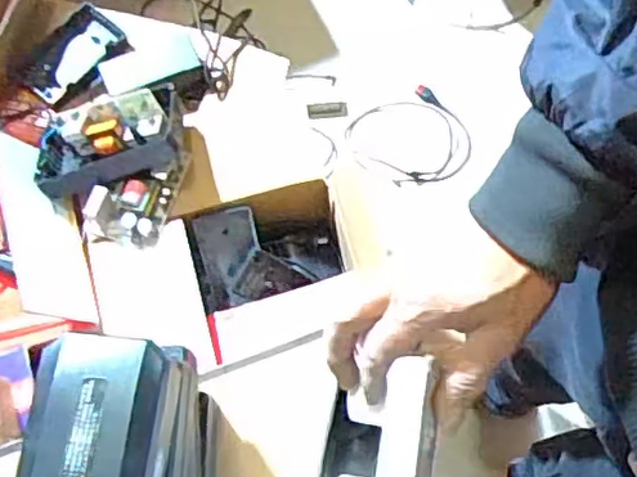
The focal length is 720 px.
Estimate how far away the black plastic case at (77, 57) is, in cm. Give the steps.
Endpoints: (33, 93), (112, 21)
True size ~ 17.4 cm
Size in the image = sqrt((112 - 33)**2 + (93 - 21)**2) = 107 px
Distance from the camera = focal length * true size / size in the image = 720 * 17.4 / 107 = 117.1 cm
